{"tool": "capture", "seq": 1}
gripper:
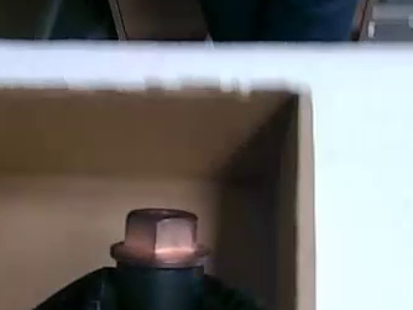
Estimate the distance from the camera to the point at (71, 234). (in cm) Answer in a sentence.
The photo places the point at (71, 234) at a depth of 23.8 centimeters.

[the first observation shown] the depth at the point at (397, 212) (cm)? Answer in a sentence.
The z-distance from the camera to the point at (397, 212) is 22.8 centimeters.

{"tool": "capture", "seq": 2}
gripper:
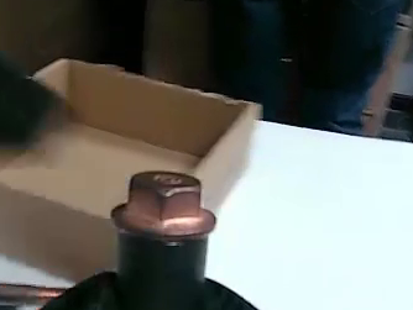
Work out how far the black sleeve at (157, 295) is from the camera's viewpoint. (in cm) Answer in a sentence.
The camera is separated from the black sleeve at (157, 295) by 12.2 centimeters.

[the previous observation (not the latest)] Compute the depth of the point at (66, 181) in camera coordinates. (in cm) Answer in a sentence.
The point at (66, 181) has a depth from the camera of 25.4 centimeters.

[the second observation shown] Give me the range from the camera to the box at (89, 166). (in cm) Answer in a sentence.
From where the picture was taken, the box at (89, 166) is about 41.1 centimeters away.

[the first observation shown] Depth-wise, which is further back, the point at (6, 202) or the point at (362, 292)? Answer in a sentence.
Seen from the camera, of the point at (6, 202) and the point at (362, 292) the further one is the point at (6, 202).

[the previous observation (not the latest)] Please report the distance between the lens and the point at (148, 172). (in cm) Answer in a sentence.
Measured from the camera, the point at (148, 172) is 24.9 centimeters away.

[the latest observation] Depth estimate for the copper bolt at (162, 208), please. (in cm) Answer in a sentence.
The camera depth at the copper bolt at (162, 208) is 11.8 centimeters.

